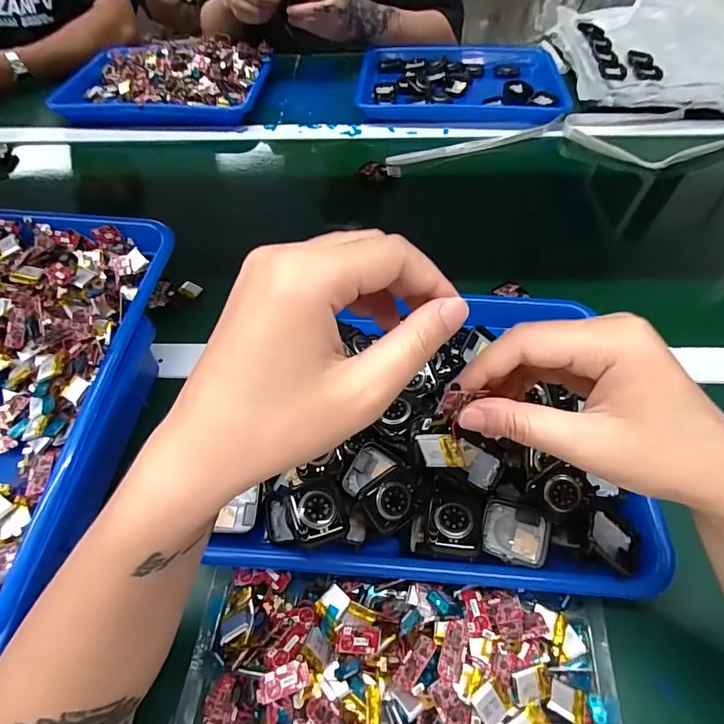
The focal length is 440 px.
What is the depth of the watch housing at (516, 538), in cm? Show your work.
Edge pixels: (482, 534), (550, 534)
True span ≈ 4.5 cm
Apparent span = 550 − 482 = 68 px
Depth = focal length × true span ÷ apparent span = 440 × 4.5 ÷ 68 = 29.1 cm
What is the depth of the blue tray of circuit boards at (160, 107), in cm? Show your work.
Edge pixels: (54, 91), (264, 88)
True span ≈ 36.8 cm
Apparent span = √((264 − 54)² + (91 − 88)²) = 210 px
Depth = focal length × true span ÷ apparent span = 440 × 36.8 ÷ 210 = 77.1 cm
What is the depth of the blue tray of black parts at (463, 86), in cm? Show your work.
Edge pixels: (356, 87), (567, 87)
True span ≈ 34.8 cm
Apparent span = 567 − 356 = 211 px
Depth = focal length × true span ÷ apparent span = 440 × 34.8 ÷ 211 = 72.6 cm
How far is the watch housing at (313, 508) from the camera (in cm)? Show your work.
Edge pixels: (310, 482), (325, 542)
True span ≈ 4.1 cm
Apparent span = √((325 − 310)² + (542 − 482)²) = 62 px
Depth = focal length × true span ÷ apparent span = 440 × 4.1 ÷ 62 = 29.1 cm
